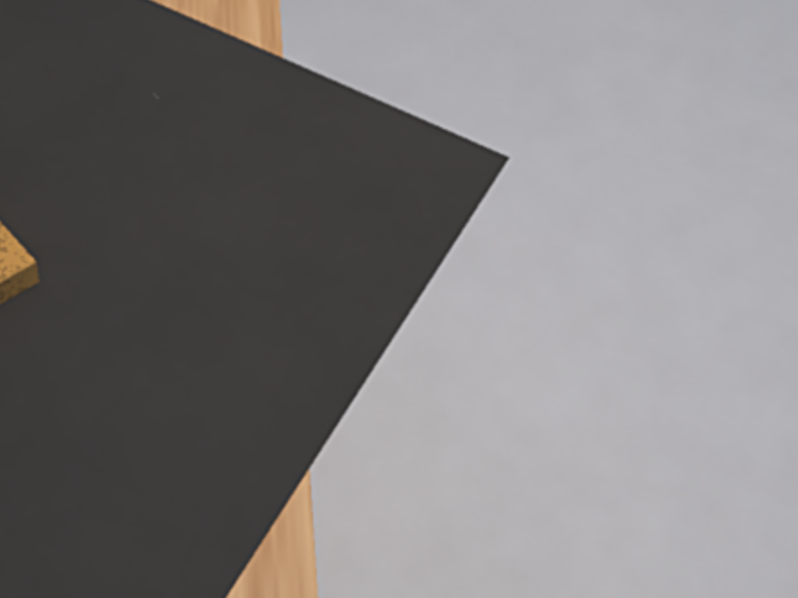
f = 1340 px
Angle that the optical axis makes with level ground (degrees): 52
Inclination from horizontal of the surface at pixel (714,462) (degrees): 0
